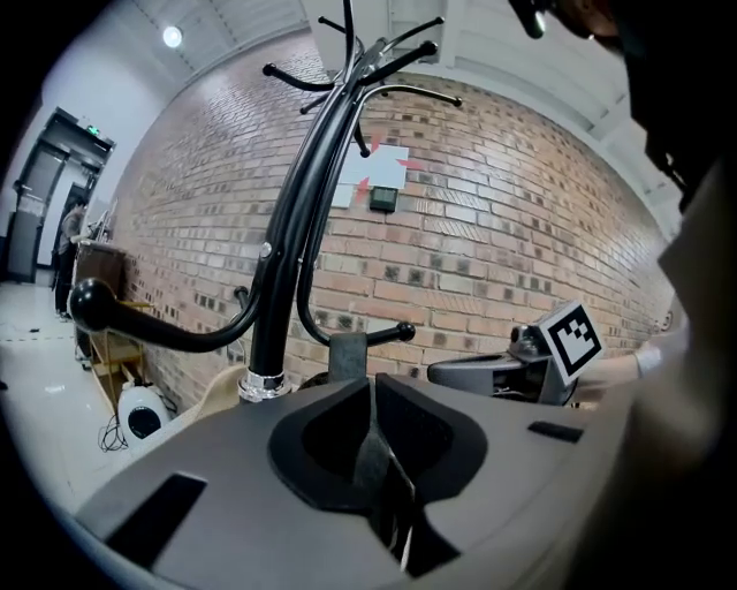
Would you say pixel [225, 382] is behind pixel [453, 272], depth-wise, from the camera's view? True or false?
false

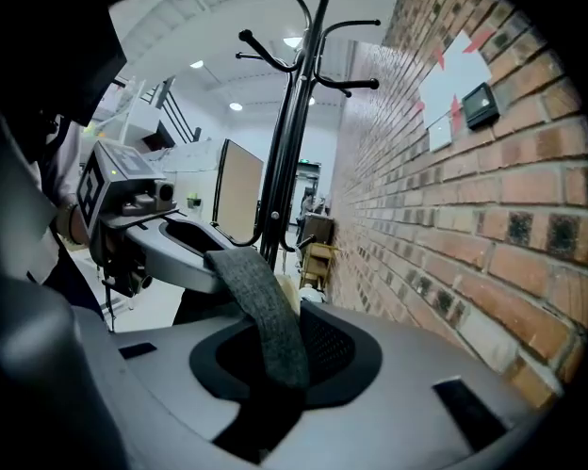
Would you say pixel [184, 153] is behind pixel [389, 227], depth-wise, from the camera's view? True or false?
true

